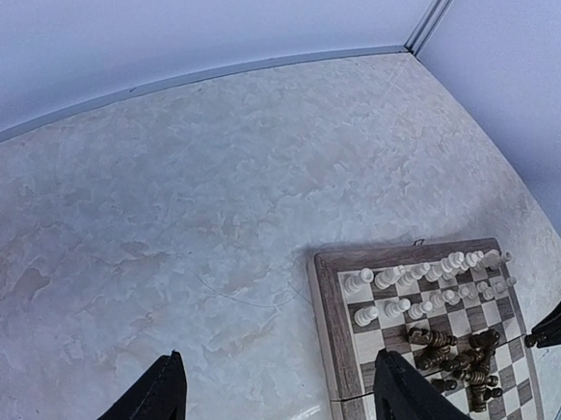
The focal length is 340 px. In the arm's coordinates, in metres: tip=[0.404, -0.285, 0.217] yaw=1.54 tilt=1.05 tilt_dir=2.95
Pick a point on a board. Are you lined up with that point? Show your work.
Board: at (352, 346)
Where the gripper would land if lowered straight down: (216, 389)
Offset right in the picture ≈ 0.120 m
Offset up in the picture ≈ 0.038 m
Picture right, in the arm's axes = (cos(yaw), sin(yaw)) = (cos(1.54), sin(1.54)) = (0.031, 1.000)
Picture up, in the arm's axes = (-sin(yaw), cos(yaw)) = (-1.000, 0.031)
Move = offset right × picture right + offset up × picture up = 0.120 × (0.031, 1.000) + 0.038 × (-1.000, 0.031) = (-0.034, 0.121) m
Target = tip + move = (0.404, -0.285) + (-0.034, 0.121) = (0.370, -0.164) m
Distance to move = √((-0.034)² + 0.121²) = 0.126 m
Lined up (within 0.02 m)? 0.126 ≥ 0.02, so no
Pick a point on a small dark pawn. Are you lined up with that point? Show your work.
Small dark pawn: at (452, 385)
Where the gripper would land if lowered straight down: (216, 389)
Offset right in the picture ≈ 0.234 m
Offset up in the picture ≈ -0.015 m
Picture right, in the arm's axes = (cos(yaw), sin(yaw)) = (cos(1.54), sin(1.54)) = (0.031, 1.000)
Picture up, in the arm's axes = (-sin(yaw), cos(yaw)) = (-1.000, 0.031)
Move = offset right × picture right + offset up × picture up = 0.234 × (0.031, 1.000) + (-0.015) × (-1.000, 0.031) = (0.022, 0.234) m
Target = tip + move = (0.404, -0.285) + (0.022, 0.234) = (0.426, -0.051) m
Distance to move = √(0.022² + 0.234²) = 0.235 m
Lined up (within 0.02 m)? 0.235 ≥ 0.02, so no
